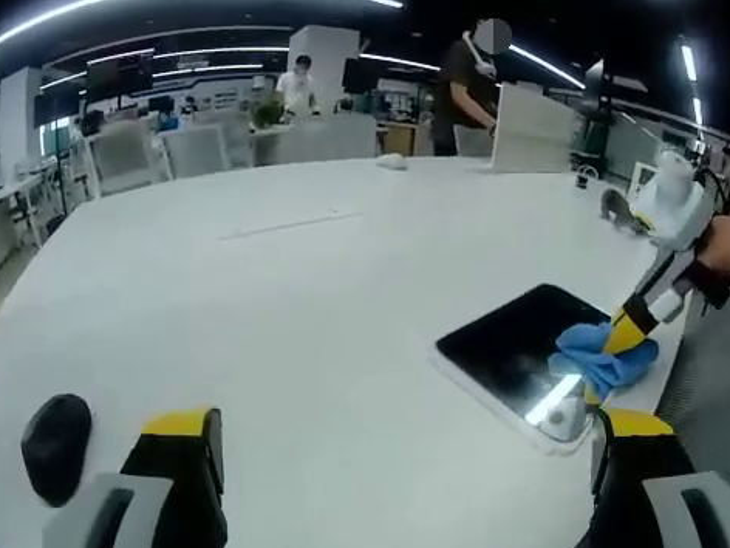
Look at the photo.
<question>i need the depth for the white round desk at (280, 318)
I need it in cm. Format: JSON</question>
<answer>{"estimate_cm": 38.2}</answer>
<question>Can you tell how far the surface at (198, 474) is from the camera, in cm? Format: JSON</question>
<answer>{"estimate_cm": 6.7}</answer>
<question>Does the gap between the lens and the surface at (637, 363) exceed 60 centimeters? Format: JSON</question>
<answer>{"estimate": false}</answer>
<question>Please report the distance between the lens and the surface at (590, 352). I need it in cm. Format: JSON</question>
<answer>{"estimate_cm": 26.3}</answer>
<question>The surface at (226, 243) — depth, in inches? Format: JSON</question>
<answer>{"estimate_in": 23.5}</answer>
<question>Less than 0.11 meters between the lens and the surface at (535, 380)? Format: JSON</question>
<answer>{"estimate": false}</answer>
